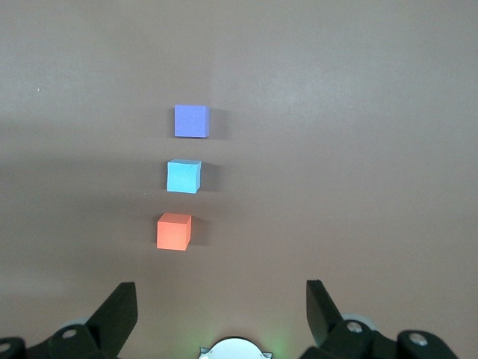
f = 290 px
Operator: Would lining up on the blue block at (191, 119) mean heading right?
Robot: Nope.
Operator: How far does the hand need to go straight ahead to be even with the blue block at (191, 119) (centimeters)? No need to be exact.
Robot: 41
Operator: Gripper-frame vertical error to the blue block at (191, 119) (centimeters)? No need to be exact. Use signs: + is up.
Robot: 13
